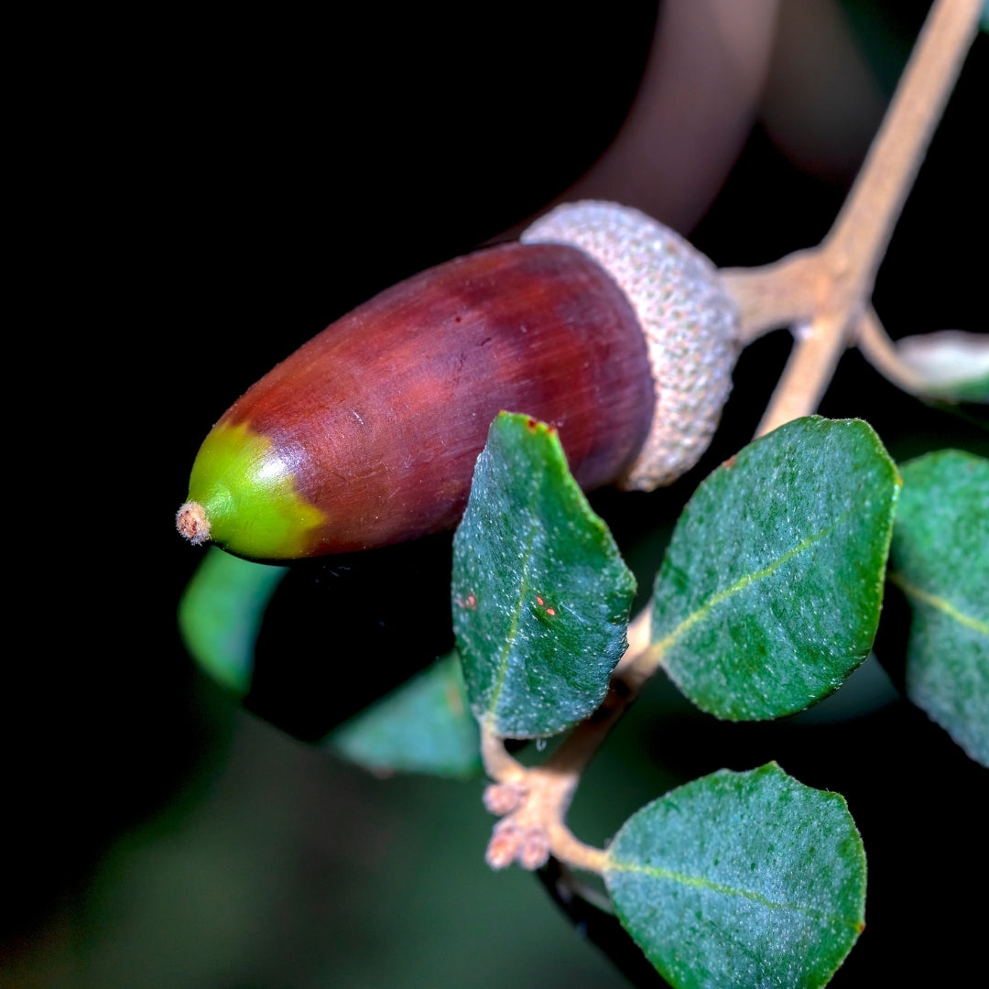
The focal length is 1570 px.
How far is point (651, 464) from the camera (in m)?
0.087
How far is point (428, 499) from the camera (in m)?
0.071
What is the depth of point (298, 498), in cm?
6.6
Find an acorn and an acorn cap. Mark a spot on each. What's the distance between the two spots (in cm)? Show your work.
Acorn: at (469, 364), depth ≈ 7.2 cm
Acorn cap: at (665, 323), depth ≈ 8.4 cm
Offset across the image ≈ 1.1 cm
Depth offset = 8.4 - 7.2 = 1.2 cm
Total distance = √(offset across the image² + depth offset²) = √(1.1² + 1.2²) = 1.6 cm
